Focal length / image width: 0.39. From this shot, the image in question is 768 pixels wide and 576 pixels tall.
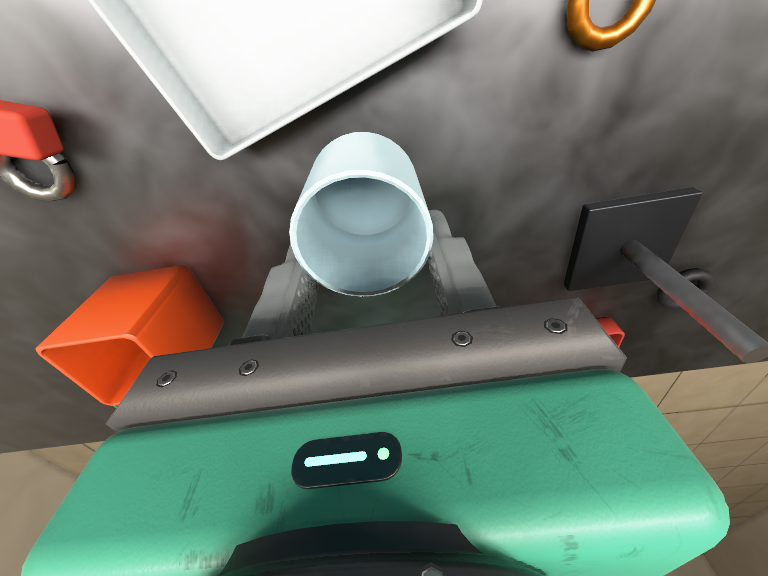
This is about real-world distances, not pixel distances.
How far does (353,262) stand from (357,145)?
0.053 metres

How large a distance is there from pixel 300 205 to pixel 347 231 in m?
0.066

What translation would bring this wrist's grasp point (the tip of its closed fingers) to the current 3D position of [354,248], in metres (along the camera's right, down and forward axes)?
(-0.008, 0.005, 0.006)

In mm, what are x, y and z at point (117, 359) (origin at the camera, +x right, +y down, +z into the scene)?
(-246, 66, 295)

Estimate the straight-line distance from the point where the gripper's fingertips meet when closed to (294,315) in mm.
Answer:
64

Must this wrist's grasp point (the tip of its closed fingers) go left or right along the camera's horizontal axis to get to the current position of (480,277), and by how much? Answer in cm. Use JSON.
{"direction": "right", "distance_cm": 4.0}

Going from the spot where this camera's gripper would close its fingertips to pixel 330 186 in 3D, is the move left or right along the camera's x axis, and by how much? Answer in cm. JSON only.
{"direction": "left", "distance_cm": 2.0}

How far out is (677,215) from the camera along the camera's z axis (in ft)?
0.887

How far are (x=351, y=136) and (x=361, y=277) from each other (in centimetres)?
6.4

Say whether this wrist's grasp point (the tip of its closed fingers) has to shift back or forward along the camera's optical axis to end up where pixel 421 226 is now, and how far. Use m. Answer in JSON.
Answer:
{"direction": "back", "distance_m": 0.024}

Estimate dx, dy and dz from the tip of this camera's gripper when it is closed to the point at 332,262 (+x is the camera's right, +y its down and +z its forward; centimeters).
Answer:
(-1.7, 1.3, -1.2)

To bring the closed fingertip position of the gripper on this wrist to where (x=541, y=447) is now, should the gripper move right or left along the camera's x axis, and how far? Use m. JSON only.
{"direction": "right", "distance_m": 0.032}

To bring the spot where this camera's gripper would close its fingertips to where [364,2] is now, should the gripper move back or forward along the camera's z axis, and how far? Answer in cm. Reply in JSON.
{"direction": "forward", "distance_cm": 2.3}

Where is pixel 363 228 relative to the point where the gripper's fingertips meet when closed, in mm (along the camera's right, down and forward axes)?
(-4, -8, 17)

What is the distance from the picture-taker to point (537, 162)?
25.0 centimetres

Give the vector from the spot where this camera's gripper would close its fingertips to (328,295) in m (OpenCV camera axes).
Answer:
(-0.050, 0.033, 0.165)

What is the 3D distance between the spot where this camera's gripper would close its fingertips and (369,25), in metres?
0.135

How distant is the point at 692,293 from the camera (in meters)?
0.228

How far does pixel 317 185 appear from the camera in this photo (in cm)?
11.1

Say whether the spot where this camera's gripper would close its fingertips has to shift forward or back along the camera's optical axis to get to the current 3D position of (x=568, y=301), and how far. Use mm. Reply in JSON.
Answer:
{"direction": "back", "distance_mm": 86}
